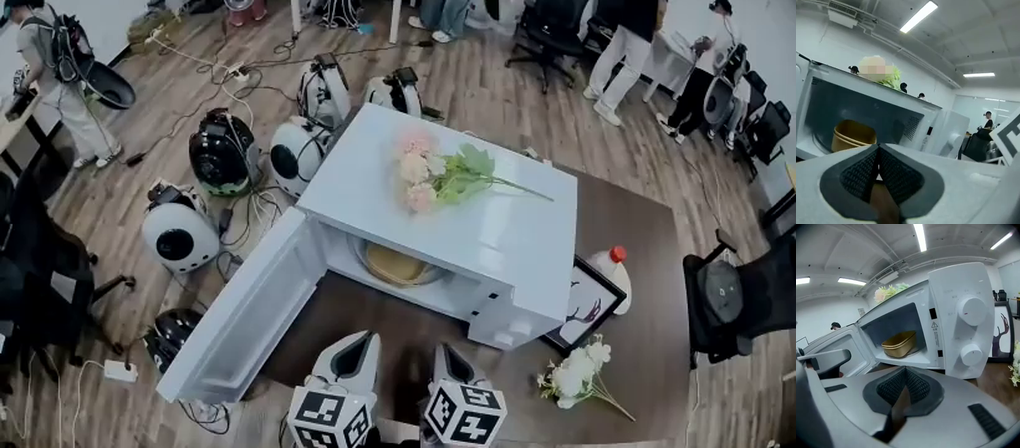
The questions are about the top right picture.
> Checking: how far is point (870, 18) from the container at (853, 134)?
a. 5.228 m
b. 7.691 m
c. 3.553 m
c. 3.553 m
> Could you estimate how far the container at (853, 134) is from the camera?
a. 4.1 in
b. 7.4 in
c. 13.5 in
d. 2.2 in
c. 13.5 in
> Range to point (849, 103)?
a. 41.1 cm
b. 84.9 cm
a. 41.1 cm
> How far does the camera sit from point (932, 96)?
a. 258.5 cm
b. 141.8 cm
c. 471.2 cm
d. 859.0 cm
c. 471.2 cm
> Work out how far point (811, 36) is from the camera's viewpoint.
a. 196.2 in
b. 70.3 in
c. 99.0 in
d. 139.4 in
b. 70.3 in
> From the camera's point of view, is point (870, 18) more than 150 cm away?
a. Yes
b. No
a. Yes
